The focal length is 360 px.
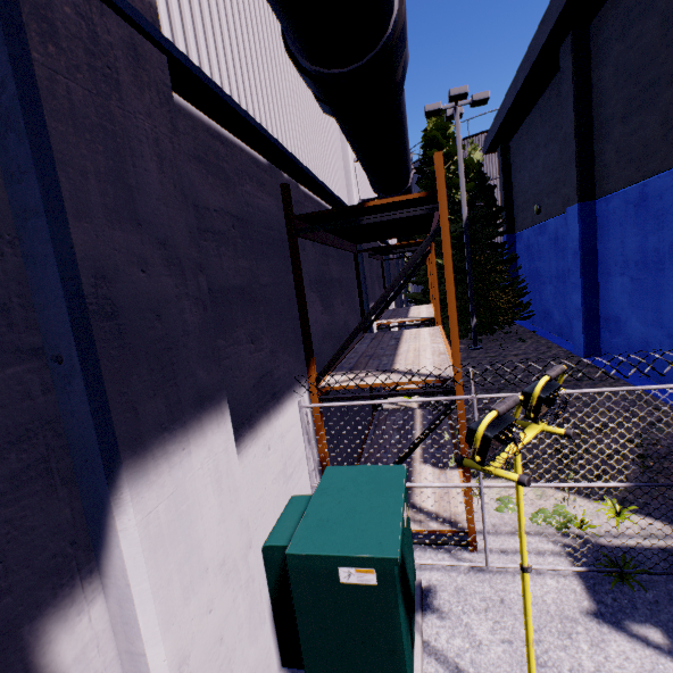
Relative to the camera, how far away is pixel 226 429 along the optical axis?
247 centimetres

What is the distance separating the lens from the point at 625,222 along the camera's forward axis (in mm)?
9672

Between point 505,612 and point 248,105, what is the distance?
5895mm

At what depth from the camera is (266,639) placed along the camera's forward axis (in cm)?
274

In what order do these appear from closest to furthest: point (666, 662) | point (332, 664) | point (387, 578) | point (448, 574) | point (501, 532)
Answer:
1. point (387, 578)
2. point (332, 664)
3. point (666, 662)
4. point (448, 574)
5. point (501, 532)

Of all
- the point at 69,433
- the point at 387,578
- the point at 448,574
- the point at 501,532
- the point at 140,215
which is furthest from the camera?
the point at 501,532

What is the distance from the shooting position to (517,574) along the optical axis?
4175mm

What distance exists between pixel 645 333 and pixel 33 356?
39.9 ft

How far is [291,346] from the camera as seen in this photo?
435cm

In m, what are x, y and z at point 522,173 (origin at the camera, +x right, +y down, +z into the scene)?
(9.51, -8.37, 18.29)

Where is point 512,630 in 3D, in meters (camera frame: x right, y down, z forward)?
(1.72, 2.87, 3.56)

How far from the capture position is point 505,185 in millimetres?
20445

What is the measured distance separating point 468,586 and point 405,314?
881cm

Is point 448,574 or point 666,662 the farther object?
point 448,574

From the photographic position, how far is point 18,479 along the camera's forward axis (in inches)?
56.5

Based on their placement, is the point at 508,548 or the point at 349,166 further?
the point at 349,166

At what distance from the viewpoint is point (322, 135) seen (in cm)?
693

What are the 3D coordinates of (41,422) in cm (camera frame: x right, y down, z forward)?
(-122, 35, 153)

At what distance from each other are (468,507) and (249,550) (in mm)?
2694

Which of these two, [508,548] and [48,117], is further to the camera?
[508,548]

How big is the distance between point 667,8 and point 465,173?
9282 millimetres

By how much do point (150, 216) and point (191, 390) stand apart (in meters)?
0.99

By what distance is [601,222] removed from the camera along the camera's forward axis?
430 inches
